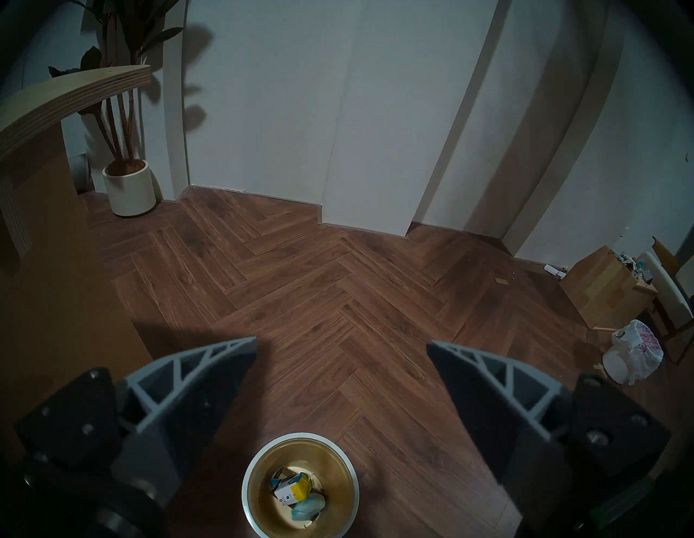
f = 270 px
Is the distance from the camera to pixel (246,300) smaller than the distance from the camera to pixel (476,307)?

yes

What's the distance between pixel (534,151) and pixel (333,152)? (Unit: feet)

3.9 feet

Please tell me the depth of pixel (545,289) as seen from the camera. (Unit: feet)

4.8 feet

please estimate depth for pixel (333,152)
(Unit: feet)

4.0 feet

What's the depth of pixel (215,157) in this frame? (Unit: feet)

4.5 feet

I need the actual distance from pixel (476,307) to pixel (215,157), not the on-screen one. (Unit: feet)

5.1 feet

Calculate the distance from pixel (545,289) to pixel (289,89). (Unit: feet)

5.9 feet

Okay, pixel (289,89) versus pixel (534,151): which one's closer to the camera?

pixel (289,89)

